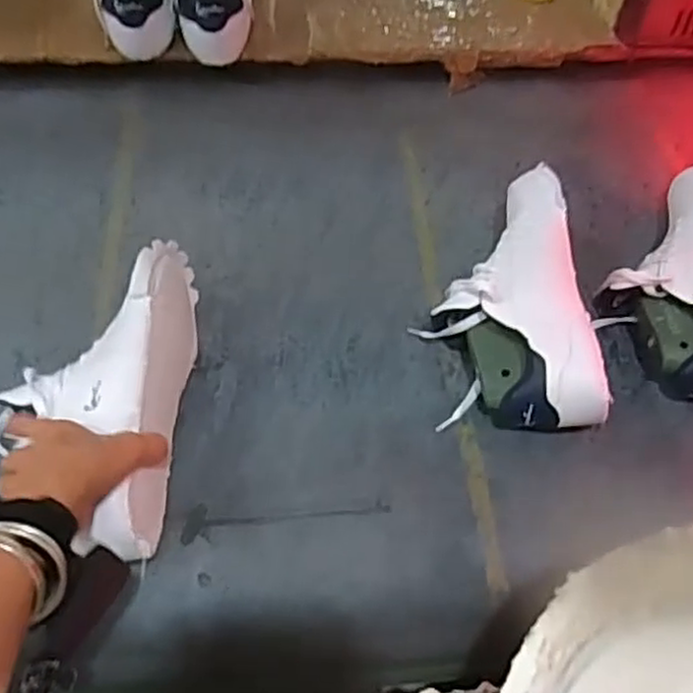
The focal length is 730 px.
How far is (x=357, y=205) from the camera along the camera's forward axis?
796mm

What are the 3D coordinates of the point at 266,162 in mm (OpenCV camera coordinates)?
(-91, -209, 829)

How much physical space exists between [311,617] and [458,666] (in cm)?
10.8

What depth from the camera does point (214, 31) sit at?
85.1 cm

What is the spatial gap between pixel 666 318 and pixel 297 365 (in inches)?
13.44

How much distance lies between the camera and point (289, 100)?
887 mm

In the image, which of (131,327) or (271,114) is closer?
(131,327)

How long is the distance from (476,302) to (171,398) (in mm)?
274

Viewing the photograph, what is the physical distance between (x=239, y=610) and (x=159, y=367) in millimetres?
197

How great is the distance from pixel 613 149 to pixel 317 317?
0.452m

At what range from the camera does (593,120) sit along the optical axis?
0.913 m

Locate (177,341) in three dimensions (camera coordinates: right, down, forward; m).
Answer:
(-0.145, -0.005, 0.635)

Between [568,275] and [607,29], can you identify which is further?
[607,29]

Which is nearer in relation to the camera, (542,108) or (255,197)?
(255,197)

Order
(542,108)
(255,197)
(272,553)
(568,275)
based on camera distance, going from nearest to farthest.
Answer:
(272,553)
(568,275)
(255,197)
(542,108)

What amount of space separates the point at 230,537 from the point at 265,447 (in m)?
0.082

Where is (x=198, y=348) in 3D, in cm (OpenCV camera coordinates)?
(-13.7, 0.2, 68.4)

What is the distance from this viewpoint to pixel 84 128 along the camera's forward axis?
2.791ft

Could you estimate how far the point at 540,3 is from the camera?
100.9 cm

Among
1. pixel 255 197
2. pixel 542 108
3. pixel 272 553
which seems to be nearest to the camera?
pixel 272 553

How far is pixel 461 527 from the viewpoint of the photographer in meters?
0.577

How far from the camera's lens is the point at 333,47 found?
0.921 meters

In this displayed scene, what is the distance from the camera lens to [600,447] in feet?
2.055
